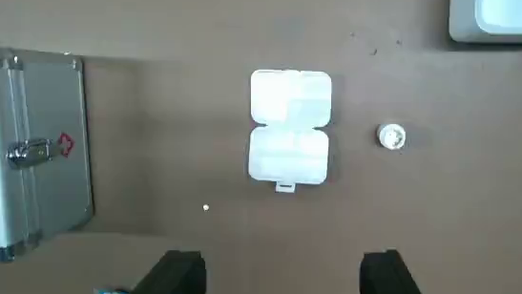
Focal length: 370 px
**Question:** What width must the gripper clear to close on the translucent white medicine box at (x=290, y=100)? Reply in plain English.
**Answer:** To fit around the translucent white medicine box at (x=290, y=100), the fingers should spread 9.7 centimetres.

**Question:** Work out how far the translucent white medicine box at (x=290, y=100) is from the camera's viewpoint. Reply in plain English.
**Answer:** From the viewpoint of this photo, the translucent white medicine box at (x=290, y=100) is 50.3 centimetres away.

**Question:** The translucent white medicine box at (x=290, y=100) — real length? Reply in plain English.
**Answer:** The real-world length of the translucent white medicine box at (x=290, y=100) comes to approximately 16.5 centimetres.

